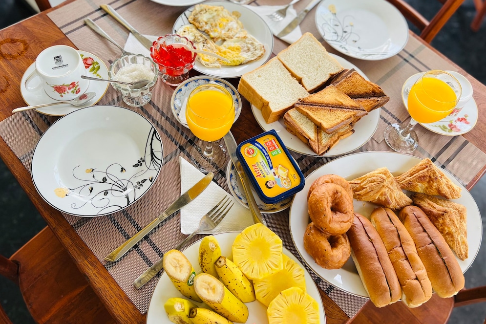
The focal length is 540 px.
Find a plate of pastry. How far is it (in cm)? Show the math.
Location: (386, 227)
Edge pixels: (291, 208), (479, 245)
Size in pixels = √((479 − 291)² + (245 − 208)²) = 192 px
Real size ≈ 27.0 cm
Distance = focal length × real size ÷ size in pixels = 540 × 27.0 ÷ 192 = 75.9 cm
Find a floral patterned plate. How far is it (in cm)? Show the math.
Location: (96, 160)
Edge pixels: (34, 181), (159, 140)
Size in pixels = √((159 − 34)² + (181 − 140)²) = 132 px
Real size ≈ 19.6 cm
Distance = focal length × real size ÷ size in pixels = 540 × 19.6 ÷ 132 = 80.2 cm
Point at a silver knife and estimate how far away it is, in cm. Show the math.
Location: (161, 217)
Edge pixels: (107, 261), (214, 175)
Size in pixels = √((214 − 107)² + (261 − 175)²) = 137 px
Real size ≈ 19.9 cm
Distance = focal length × real size ÷ size in pixels = 540 × 19.9 ÷ 137 = 78.4 cm
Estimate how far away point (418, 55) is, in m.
1.002
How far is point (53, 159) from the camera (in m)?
0.790
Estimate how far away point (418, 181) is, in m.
0.798
